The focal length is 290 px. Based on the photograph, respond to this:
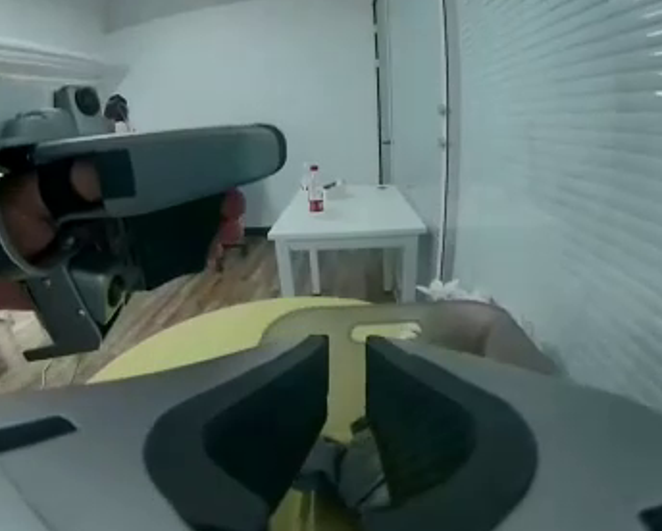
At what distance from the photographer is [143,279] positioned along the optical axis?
0.16 metres

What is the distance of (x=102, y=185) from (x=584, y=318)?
1.650 feet

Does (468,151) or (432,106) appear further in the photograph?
(432,106)

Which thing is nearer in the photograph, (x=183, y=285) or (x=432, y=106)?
(x=432, y=106)

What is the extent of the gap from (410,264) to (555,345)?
2.507 feet

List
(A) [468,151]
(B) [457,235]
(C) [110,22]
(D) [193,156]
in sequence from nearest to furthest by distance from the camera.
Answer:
1. (D) [193,156]
2. (A) [468,151]
3. (B) [457,235]
4. (C) [110,22]

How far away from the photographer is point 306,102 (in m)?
2.48

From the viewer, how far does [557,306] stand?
15.29 inches

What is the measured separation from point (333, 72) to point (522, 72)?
97.58 inches

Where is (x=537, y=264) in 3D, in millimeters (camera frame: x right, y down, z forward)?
(343, 14, 432)

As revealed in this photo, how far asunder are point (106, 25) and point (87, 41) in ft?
1.17

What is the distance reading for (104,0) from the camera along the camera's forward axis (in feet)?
6.41

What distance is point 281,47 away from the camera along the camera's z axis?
223.6cm

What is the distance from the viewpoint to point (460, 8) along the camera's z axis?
0.51 m

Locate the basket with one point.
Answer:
(483,324)

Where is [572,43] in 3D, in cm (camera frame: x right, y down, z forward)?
(32.2, -27.0, 23.8)

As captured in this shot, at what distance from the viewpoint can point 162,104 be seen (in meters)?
2.54

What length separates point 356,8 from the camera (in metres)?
2.03
